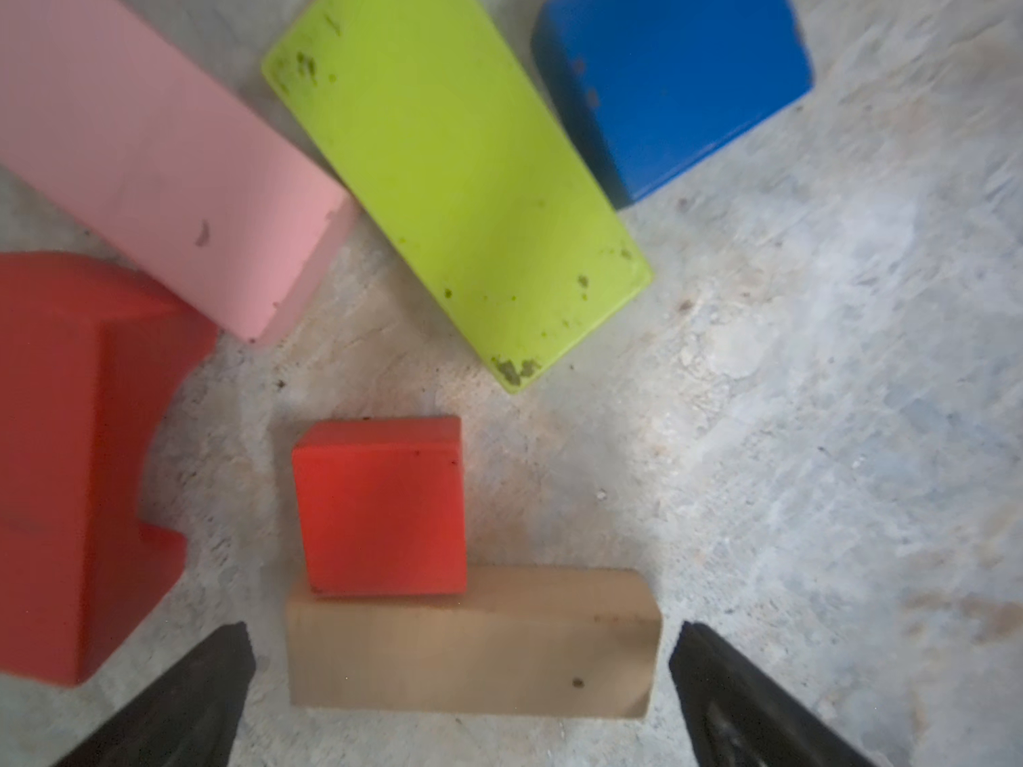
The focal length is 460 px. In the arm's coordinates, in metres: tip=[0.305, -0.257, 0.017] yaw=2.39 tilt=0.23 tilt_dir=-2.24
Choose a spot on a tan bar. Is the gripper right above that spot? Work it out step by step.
Tan bar: at (541, 644)
Spot straight below the gripper: (463, 648)
Error right in the picture: about 0.015 m
Error up in the picture: about 0.003 m
Picture right, in the arm's axes = (cos(yaw), sin(yaw)) = (cos(2.39), sin(2.39)) = (-0.731, 0.683)
Picture up, in the arm's axes = (-sin(yaw), cos(yaw)) = (-0.683, -0.731)
Move = error right * picture right + error up * picture up = 0.015 * (-0.731, 0.683) + 0.003 * (-0.683, -0.731) = (-0.013, 0.008) m
Target = tip + move = (0.305, -0.257) + (-0.013, 0.008) = (0.292, -0.249) m
Length of the move = sqrt((-0.013)^2 + 0.008^2) = 0.015 m
Lined up (within 0.02 m)? 0.015 < 0.02, so yes
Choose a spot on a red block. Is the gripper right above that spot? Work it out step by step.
Red block: at (379, 472)
Spot straight below the gripper: (463, 648)
Error right in the picture: about -0.015 m
Error up in the picture: about 0.038 m
Picture right, in the arm's axes = (cos(yaw), sin(yaw)) = (cos(2.39), sin(2.39)) = (-0.731, 0.683)
Picture up, in the arm's axes = (-sin(yaw), cos(yaw)) = (-0.683, -0.731)
Move = error right * picture right + error up * picture up = -0.015 * (-0.731, 0.683) + 0.038 * (-0.683, -0.731) = (-0.015, -0.038) m
Target = tip + move = (0.305, -0.257) + (-0.015, -0.038) = (0.290, -0.295) m
Length of the move = sqrt((-0.015)^2 + (-0.038)^2) = 0.041 m
Lined up (within 0.02 m)? 0.041 >= 0.02, so no
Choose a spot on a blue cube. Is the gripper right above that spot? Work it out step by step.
Blue cube: at (668, 49)
Spot straight below the gripper: (463, 648)
Error right in the picture: about 0.030 m
Error up in the picture: about 0.101 m
Picture right, in the arm's axes = (cos(yaw), sin(yaw)) = (cos(2.39), sin(2.39)) = (-0.731, 0.683)
Picture up, in the arm's axes = (-sin(yaw), cos(yaw)) = (-0.683, -0.731)
Move = error right * picture right + error up * picture up = 0.030 * (-0.731, 0.683) + 0.101 * (-0.683, -0.731) = (-0.091, -0.053) m
Target = tip + move = (0.305, -0.257) + (-0.091, -0.053) = (0.214, -0.310) m
Length of the move = sqrt((-0.091)^2 + (-0.053)^2) = 0.105 m
Lined up (within 0.02 m)? 0.105 >= 0.02, so no
